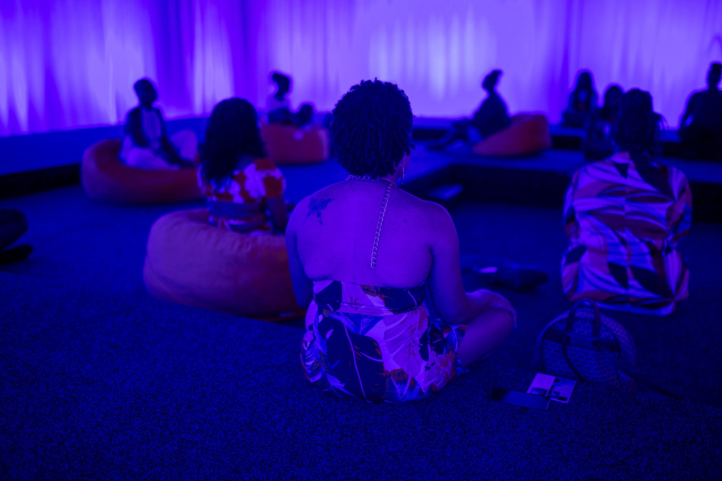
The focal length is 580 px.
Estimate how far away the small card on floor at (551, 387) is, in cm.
165.5
